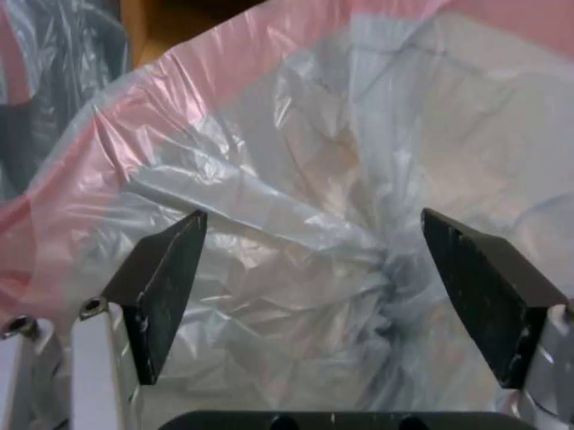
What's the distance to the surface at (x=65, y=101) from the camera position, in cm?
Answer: 31.9 cm
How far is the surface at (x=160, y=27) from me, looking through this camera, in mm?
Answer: 487 mm
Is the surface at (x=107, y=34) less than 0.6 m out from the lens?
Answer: Yes
